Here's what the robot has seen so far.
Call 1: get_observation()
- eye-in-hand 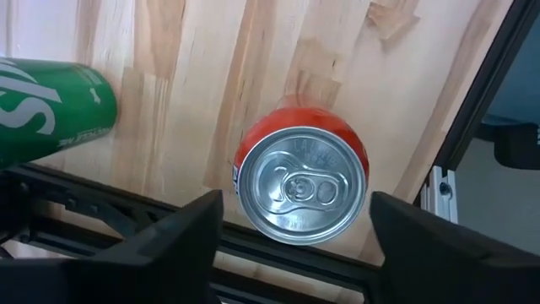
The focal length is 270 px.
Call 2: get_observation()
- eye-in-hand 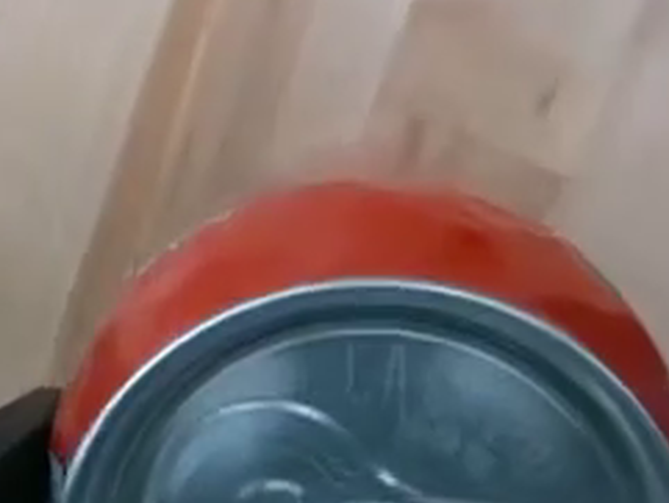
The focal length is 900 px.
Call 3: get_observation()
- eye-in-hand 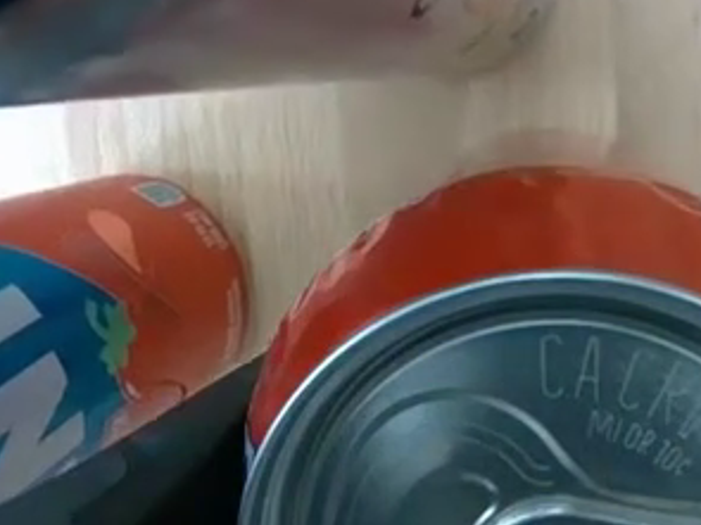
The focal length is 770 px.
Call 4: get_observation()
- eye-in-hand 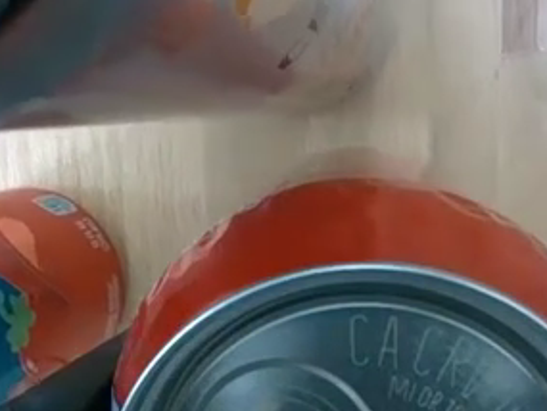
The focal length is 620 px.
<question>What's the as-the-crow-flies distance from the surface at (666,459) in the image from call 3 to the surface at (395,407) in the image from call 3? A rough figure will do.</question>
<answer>A string stretched from the surface at (666,459) in the image from call 3 to the surface at (395,407) in the image from call 3 would measure 1 inch.</answer>
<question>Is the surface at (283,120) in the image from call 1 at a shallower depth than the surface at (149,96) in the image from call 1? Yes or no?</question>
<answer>yes</answer>
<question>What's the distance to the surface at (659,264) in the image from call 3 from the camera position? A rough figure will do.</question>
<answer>The range from the camera to the surface at (659,264) in the image from call 3 is 3 inches.</answer>
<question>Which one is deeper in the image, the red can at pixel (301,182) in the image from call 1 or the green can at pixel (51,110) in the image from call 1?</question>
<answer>Of the pair the green can at pixel (51,110) in the image from call 1 and the red can at pixel (301,182) in the image from call 1, the one farther out is the green can.</answer>
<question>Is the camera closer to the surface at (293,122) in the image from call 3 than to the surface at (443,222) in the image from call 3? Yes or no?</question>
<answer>no</answer>
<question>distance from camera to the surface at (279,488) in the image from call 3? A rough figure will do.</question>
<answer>From the look of it, the surface at (279,488) in the image from call 3 is 3 inches from the camera.</answer>
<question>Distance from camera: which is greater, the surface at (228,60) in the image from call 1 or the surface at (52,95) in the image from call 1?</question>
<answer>Of the surface at (228,60) in the image from call 1 and the surface at (52,95) in the image from call 1, the more remote from the camera is the surface at (228,60) in the image from call 1.</answer>
